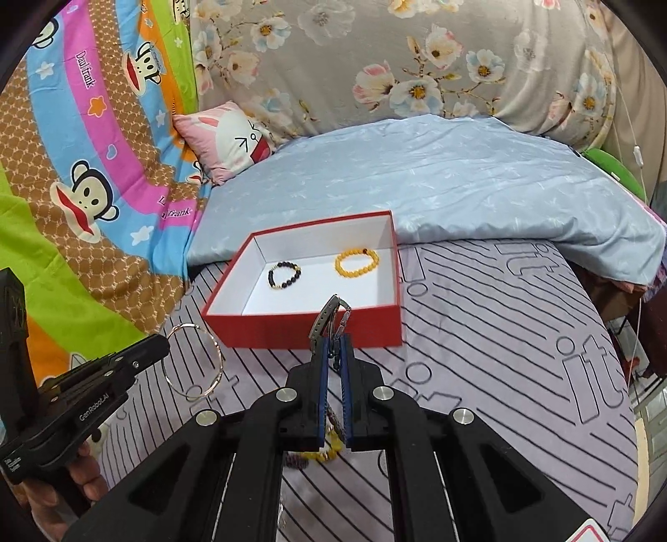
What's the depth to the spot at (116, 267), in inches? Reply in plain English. Estimated at 15.5 inches.
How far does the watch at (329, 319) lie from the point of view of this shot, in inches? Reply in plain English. Somewhere near 5.4 inches.
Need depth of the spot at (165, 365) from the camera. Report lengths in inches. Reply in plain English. It's about 12.2 inches away.
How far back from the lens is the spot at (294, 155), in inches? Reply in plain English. That's 34.5 inches.
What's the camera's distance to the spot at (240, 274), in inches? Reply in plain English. It's roughly 14.6 inches from the lens.
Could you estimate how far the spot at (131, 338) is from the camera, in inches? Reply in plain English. It's roughly 14.3 inches from the lens.
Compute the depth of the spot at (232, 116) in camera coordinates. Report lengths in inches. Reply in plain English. Close to 33.2 inches.
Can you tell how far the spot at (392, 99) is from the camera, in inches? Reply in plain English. The spot at (392, 99) sits about 33.6 inches away.
